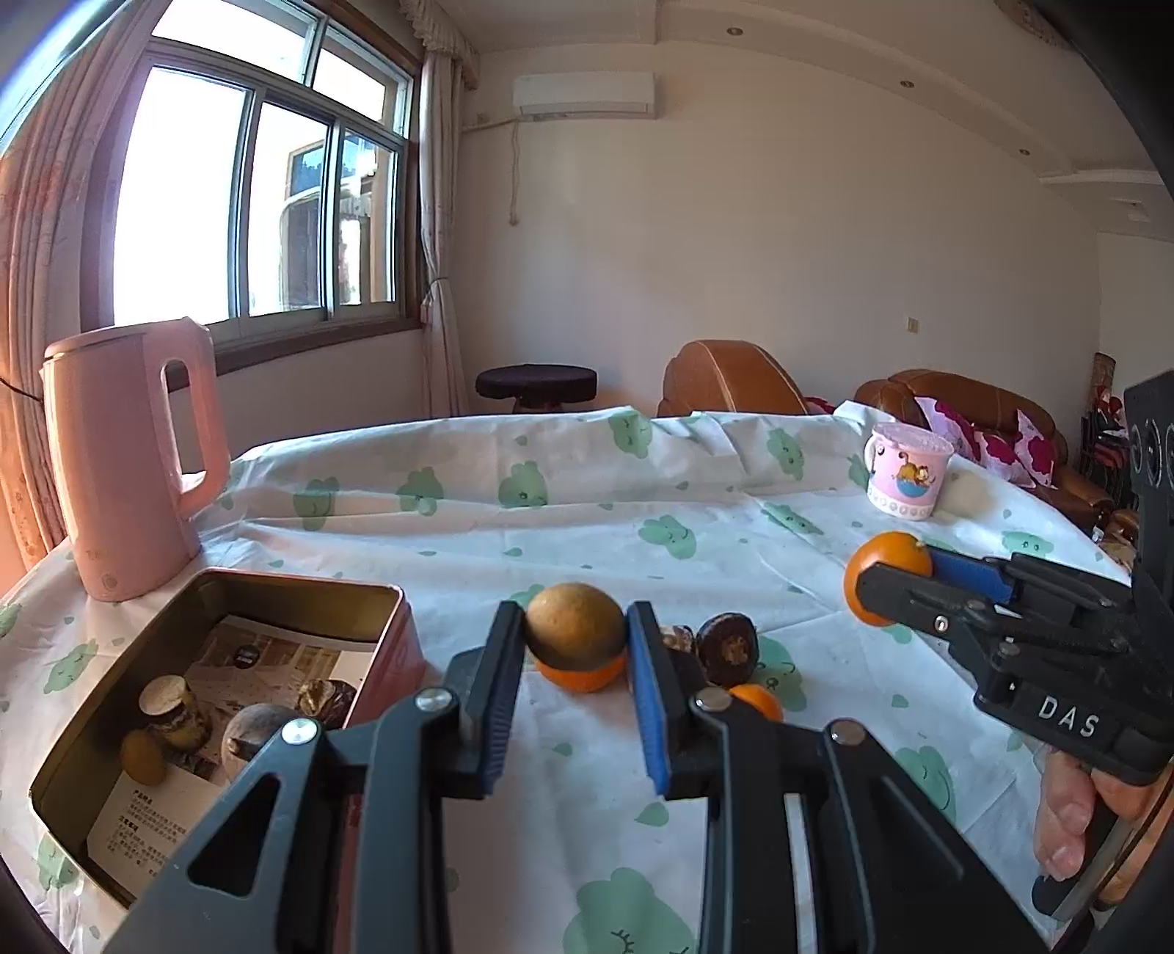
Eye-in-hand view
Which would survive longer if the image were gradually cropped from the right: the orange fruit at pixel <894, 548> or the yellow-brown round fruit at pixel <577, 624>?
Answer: the yellow-brown round fruit
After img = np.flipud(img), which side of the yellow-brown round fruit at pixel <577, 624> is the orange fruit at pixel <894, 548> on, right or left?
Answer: right
